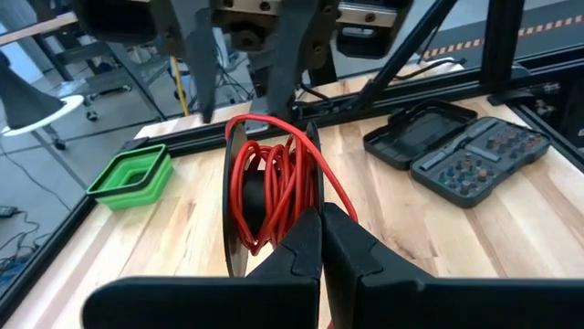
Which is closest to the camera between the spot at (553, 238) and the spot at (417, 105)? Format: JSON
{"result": "spot at (553, 238)"}

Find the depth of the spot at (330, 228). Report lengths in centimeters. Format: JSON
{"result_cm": 8.4}

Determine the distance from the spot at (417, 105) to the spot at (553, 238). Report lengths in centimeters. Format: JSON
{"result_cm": 28.2}

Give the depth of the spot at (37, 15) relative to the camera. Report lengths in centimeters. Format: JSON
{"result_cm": 241.8}

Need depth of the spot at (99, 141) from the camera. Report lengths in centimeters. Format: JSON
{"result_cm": 266.7}

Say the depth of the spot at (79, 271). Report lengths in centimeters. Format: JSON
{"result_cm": 42.2}

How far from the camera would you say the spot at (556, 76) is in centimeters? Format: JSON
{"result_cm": 47.8}

